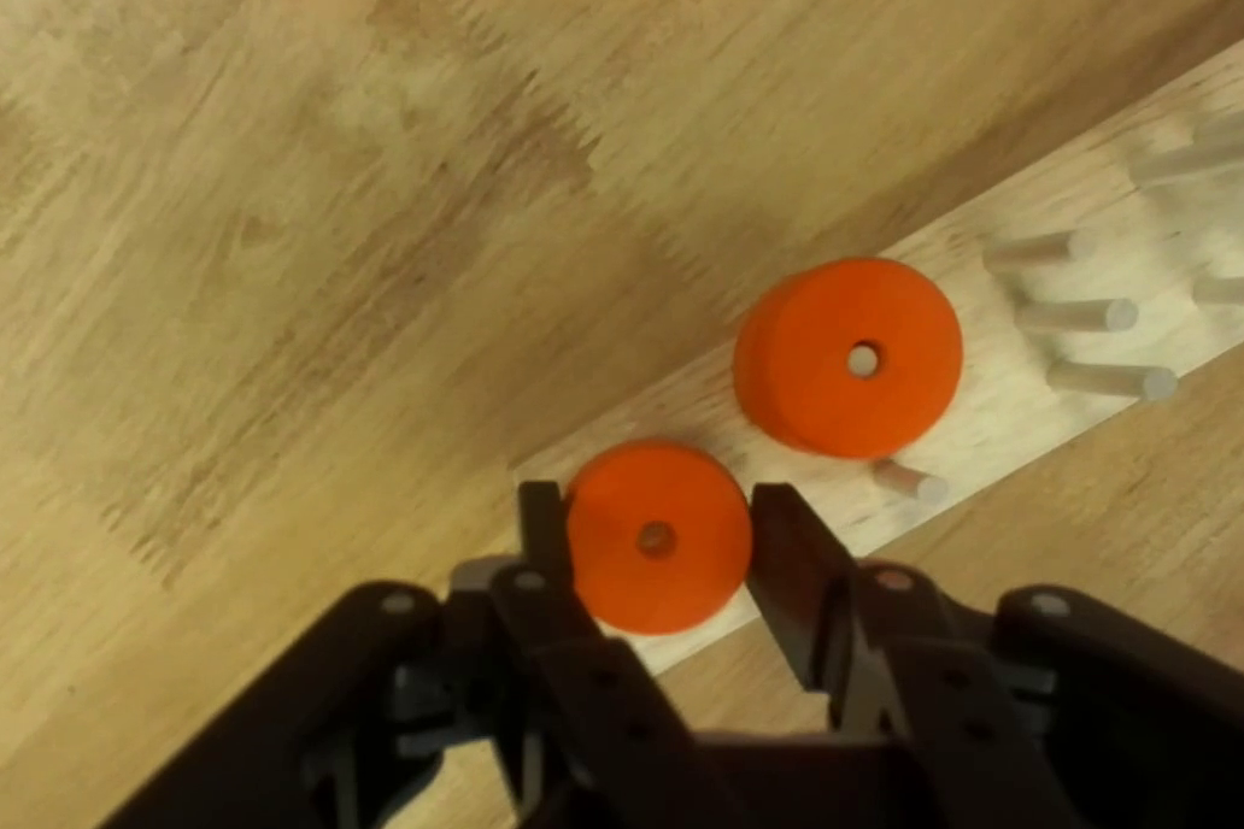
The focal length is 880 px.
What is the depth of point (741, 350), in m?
0.166
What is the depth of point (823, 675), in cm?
13.5
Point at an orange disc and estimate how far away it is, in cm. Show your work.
Position in the image: (661, 538)
Endpoints: (646, 440), (674, 632)
Size in pixels = √((674 - 646)² + (632 - 440)²) = 194 px
True size ≈ 3.4 cm
Depth = focal length × true size / size in pixels = 880 × 3.4 / 194 = 15.4 cm
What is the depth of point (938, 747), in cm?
8.6
